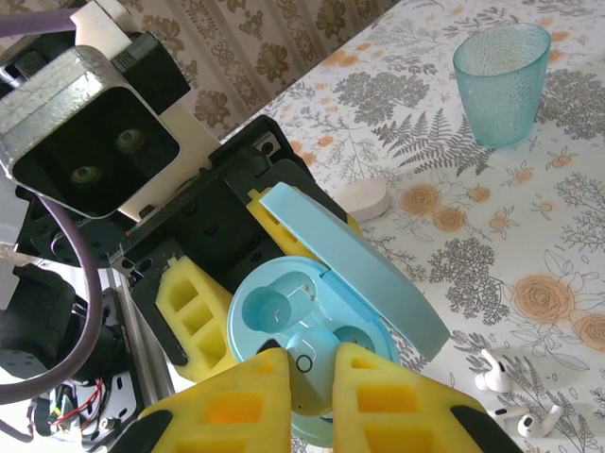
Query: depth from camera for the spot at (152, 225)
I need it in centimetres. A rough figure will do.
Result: 15 centimetres
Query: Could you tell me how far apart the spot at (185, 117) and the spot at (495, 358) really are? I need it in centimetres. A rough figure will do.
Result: 26 centimetres
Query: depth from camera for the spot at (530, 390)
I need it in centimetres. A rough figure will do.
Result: 25 centimetres
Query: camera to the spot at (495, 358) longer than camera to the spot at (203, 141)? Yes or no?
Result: yes
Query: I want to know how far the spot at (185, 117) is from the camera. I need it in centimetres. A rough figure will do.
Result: 15 centimetres
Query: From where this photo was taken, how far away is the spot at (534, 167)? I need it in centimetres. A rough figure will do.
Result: 35 centimetres
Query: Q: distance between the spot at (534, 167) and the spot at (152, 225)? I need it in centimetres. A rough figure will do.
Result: 35 centimetres
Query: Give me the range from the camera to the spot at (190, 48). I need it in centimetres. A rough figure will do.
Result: 60 centimetres
